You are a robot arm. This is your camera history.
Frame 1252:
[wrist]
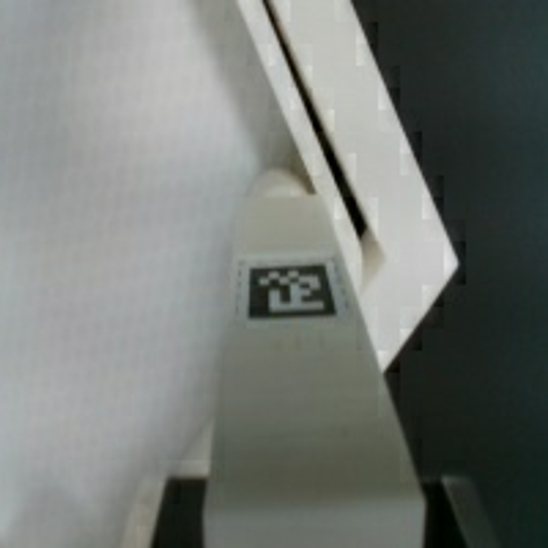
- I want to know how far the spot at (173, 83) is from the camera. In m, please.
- 0.175 metres
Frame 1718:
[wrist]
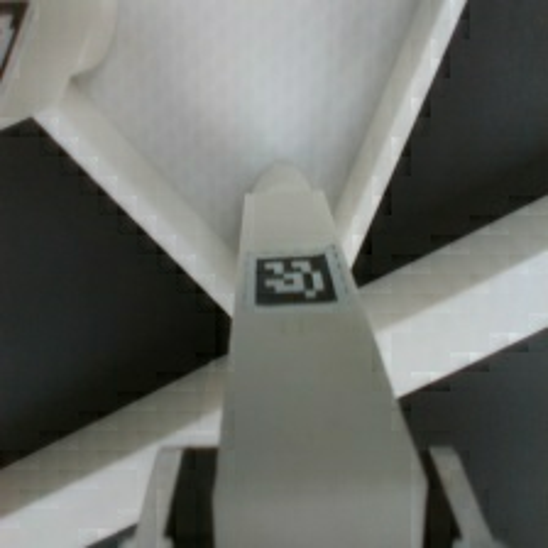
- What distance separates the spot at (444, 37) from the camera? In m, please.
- 0.155 metres
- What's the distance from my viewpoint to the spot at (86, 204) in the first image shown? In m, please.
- 0.180 metres
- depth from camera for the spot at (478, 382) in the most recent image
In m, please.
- 0.207 metres
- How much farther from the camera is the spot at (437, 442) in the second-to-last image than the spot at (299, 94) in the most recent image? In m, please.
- 0.033 metres
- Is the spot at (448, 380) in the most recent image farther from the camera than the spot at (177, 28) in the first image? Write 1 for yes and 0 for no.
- 1
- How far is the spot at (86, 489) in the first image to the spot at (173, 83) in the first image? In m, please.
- 0.112 metres
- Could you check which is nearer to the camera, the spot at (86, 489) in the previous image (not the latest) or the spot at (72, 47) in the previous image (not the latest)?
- the spot at (72, 47) in the previous image (not the latest)
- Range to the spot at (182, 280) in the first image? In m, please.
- 0.188 metres
